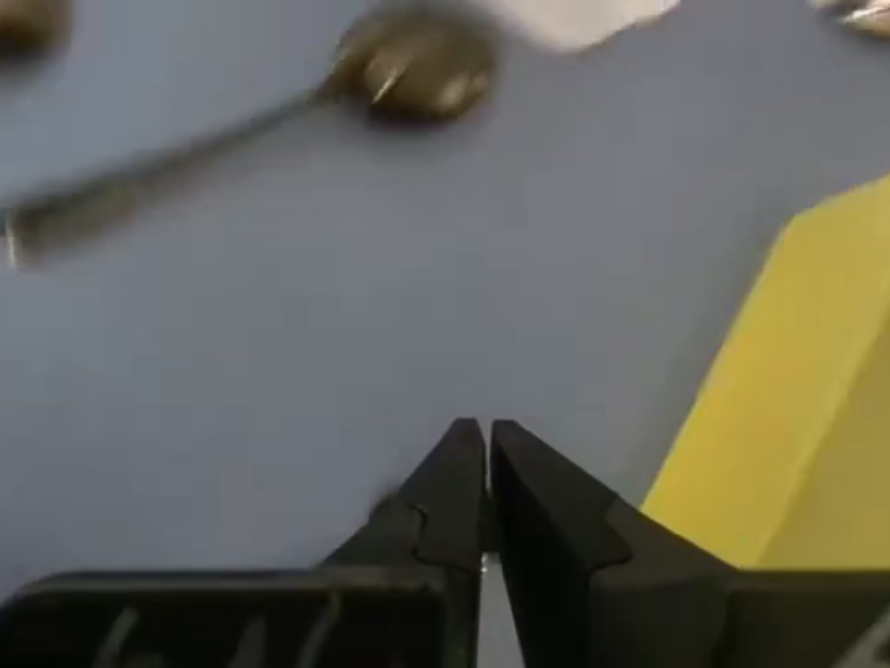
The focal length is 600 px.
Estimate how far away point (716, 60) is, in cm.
20.7
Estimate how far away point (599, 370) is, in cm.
21.6
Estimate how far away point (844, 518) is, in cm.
22.9
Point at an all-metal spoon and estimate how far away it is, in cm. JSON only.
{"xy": [414, 65], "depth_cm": 19.0}
